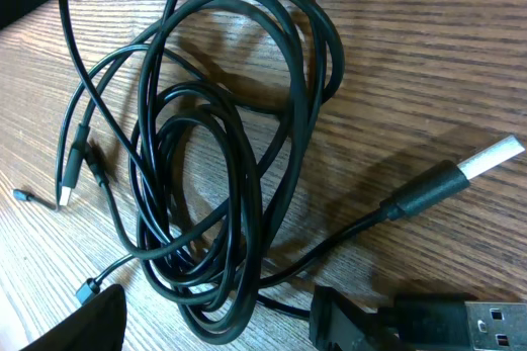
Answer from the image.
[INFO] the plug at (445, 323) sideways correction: Right: 6.1 centimetres
